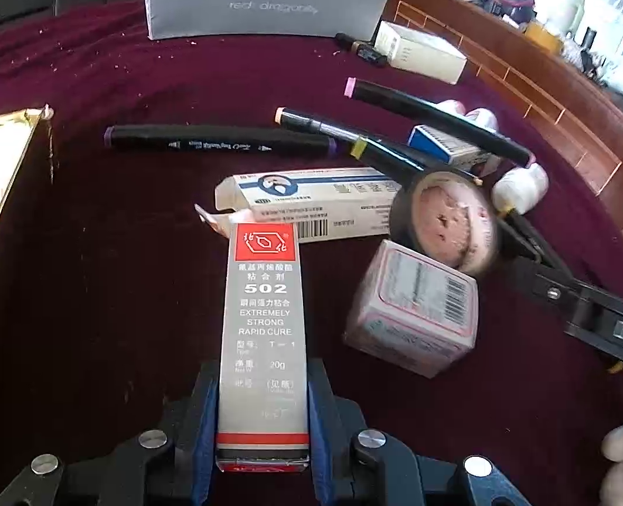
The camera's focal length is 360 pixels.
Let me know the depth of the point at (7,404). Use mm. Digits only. 92
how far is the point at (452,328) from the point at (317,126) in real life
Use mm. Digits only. 162
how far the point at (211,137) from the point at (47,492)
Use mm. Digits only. 196
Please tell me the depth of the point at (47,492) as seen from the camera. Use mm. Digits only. 45
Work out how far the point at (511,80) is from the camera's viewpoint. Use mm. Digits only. 817
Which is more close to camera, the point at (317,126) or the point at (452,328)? point at (452,328)
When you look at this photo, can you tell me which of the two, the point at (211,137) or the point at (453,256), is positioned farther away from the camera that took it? point at (211,137)
